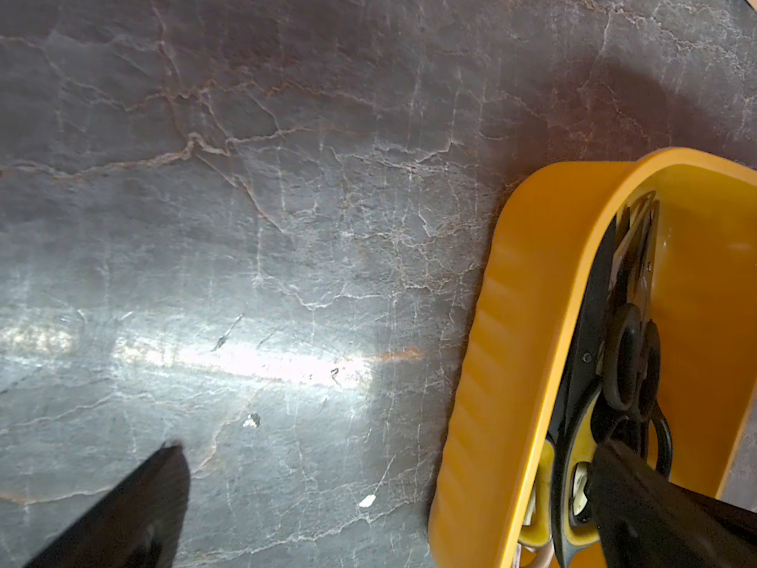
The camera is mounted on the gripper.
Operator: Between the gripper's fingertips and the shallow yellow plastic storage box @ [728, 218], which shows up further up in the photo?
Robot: The shallow yellow plastic storage box @ [728, 218].
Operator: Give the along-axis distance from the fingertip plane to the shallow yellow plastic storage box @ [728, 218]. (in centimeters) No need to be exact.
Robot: 14 cm.
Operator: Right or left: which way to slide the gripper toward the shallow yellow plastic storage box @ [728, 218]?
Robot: Right.
